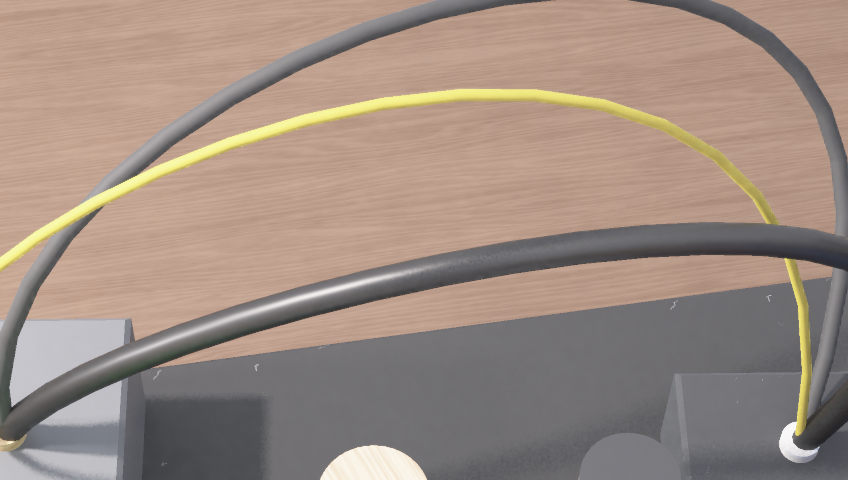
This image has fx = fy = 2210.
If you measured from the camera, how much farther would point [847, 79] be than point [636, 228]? 116.2cm
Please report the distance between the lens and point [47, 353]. 79.7cm
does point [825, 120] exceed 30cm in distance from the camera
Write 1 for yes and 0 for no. 1
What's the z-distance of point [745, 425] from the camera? 80.6cm
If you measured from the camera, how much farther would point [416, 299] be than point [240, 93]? 102.8cm
